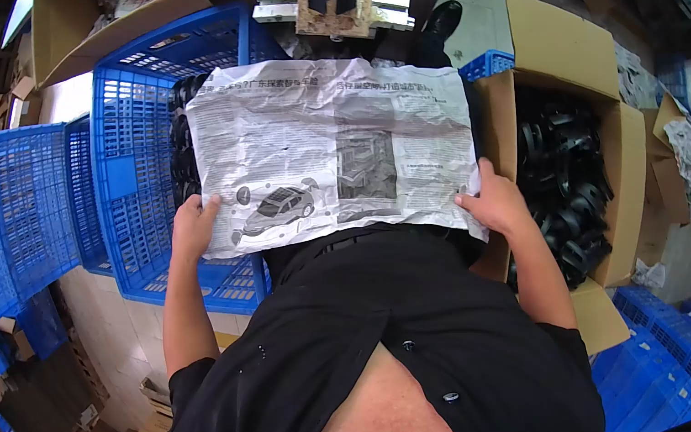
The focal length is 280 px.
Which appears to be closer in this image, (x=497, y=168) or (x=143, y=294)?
(x=497, y=168)

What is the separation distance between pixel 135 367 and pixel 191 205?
208.8 centimetres

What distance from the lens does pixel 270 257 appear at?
541 mm

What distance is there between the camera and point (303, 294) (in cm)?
27.8

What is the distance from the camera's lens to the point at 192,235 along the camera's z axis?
42.7 cm

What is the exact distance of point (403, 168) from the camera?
47.0 centimetres

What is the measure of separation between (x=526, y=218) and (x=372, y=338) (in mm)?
307

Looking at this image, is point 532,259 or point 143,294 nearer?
point 532,259

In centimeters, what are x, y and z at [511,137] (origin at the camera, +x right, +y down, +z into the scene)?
(31.3, -15.6, 45.2)

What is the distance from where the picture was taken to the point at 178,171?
0.810 meters

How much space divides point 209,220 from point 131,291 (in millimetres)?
430

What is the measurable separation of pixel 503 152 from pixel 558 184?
22.0 centimetres

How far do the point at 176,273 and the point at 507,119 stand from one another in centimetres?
65.3

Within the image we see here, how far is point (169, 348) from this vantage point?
1.126ft

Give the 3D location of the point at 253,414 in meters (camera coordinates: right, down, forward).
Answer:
(-0.070, 0.147, 0.164)

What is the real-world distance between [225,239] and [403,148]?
0.355 m

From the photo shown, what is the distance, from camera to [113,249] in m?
0.559

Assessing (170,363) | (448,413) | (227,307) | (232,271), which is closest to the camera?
(448,413)

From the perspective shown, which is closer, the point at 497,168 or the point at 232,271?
the point at 497,168

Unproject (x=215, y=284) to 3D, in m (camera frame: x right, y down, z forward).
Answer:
(-0.333, 0.170, 0.653)

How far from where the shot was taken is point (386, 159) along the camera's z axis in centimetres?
47.4

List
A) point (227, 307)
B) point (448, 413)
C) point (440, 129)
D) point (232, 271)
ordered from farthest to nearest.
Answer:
point (232, 271) → point (227, 307) → point (440, 129) → point (448, 413)

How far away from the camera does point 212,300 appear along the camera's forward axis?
1.884ft
